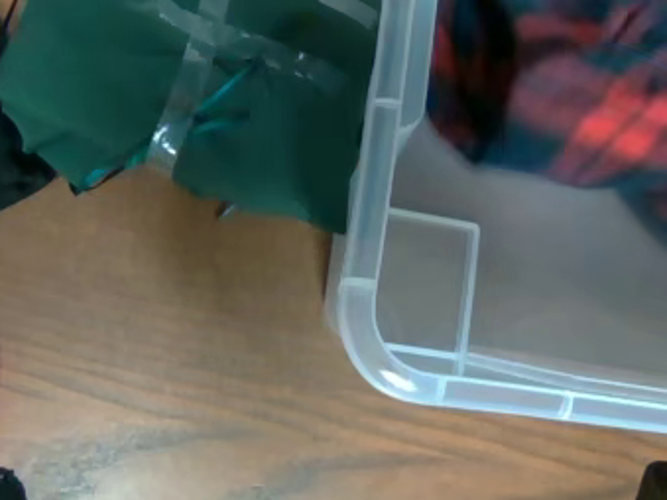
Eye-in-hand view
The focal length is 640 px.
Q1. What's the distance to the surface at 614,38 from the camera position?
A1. ~29.5 centimetres

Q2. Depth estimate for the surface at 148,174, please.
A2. ~31.2 centimetres

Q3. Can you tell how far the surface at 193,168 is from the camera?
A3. ~27.4 centimetres

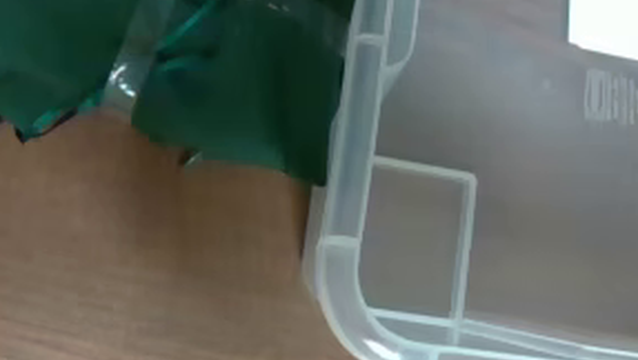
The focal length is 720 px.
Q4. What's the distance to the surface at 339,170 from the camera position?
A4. ~19.4 centimetres

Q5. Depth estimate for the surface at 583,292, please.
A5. ~34.8 centimetres

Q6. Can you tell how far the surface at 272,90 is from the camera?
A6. ~27.7 centimetres

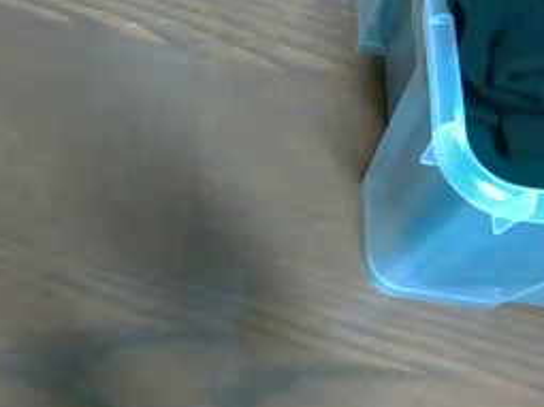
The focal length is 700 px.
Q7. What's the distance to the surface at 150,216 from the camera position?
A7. ~37.8 centimetres

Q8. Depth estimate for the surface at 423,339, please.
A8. ~38.4 centimetres

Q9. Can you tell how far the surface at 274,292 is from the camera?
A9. ~37.5 centimetres

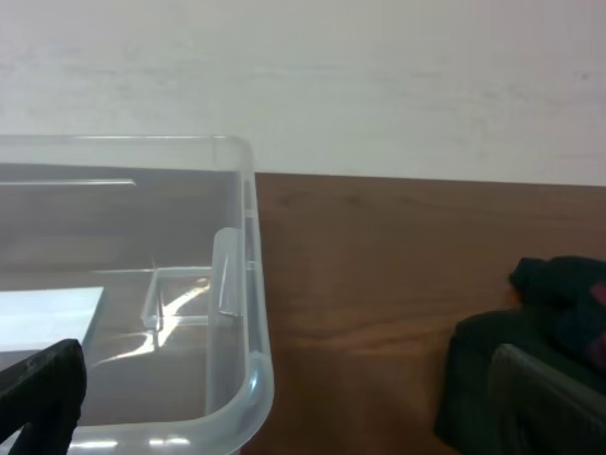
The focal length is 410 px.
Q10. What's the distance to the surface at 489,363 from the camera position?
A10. ~25.3 centimetres

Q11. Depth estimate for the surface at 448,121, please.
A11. ~57.8 centimetres

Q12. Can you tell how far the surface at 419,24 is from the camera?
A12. ~51.7 centimetres

